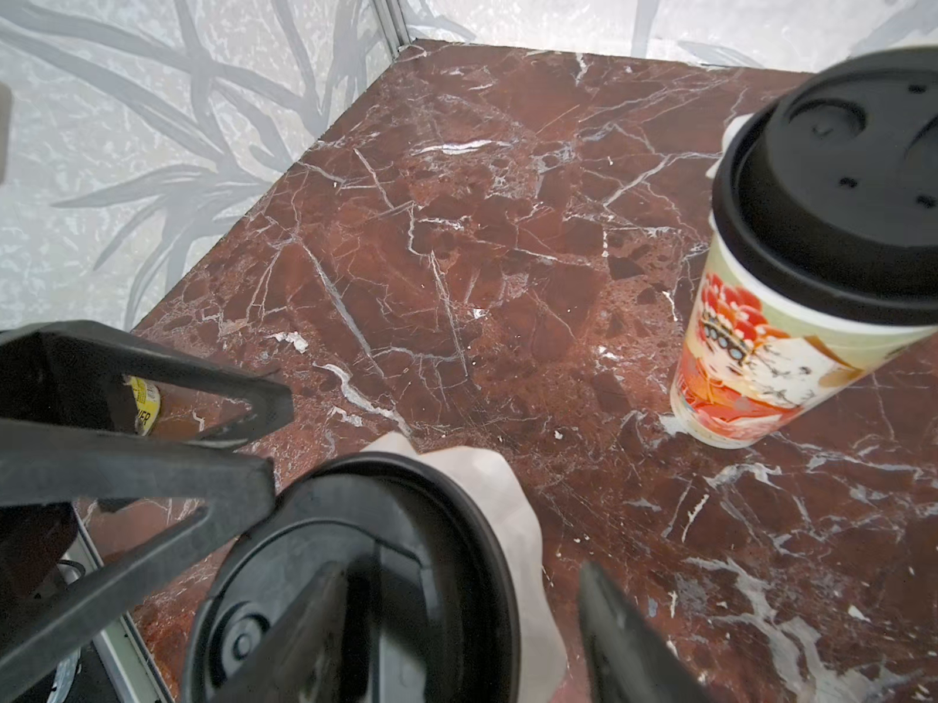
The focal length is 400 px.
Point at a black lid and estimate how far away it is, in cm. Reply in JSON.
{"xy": [876, 215], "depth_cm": 10.6}
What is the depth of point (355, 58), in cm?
62.9
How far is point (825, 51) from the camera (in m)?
0.383
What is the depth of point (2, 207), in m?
0.403
